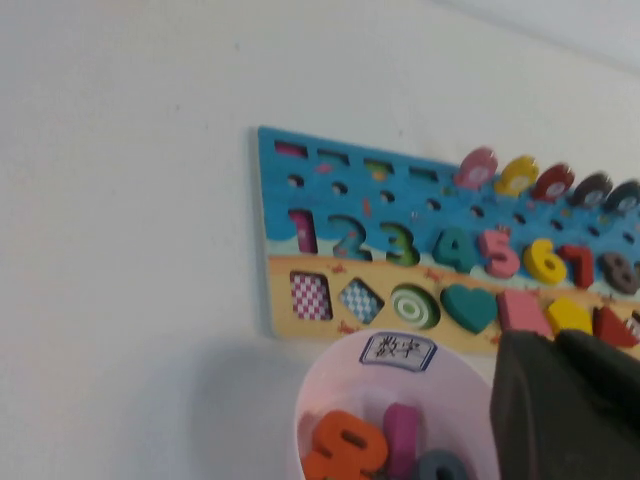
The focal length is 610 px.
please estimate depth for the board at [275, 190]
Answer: ~41.3 centimeters
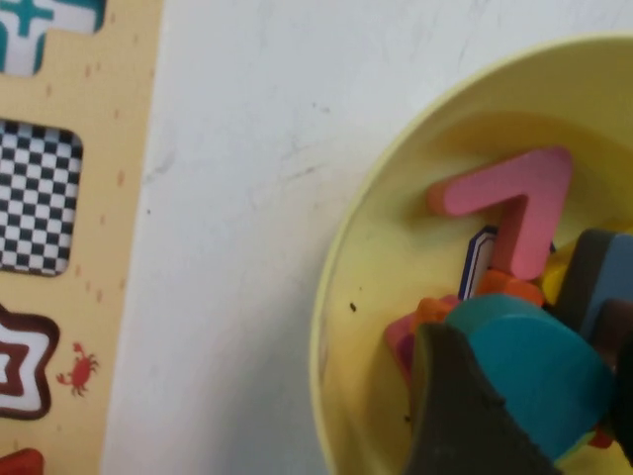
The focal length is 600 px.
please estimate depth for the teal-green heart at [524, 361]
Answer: ~11.1 centimeters
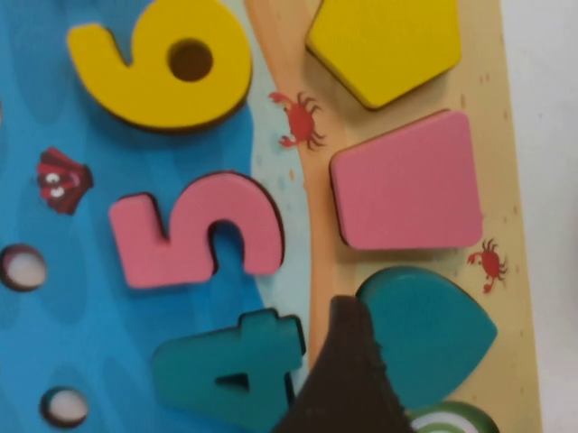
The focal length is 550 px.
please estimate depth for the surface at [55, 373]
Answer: ~13.8 centimeters
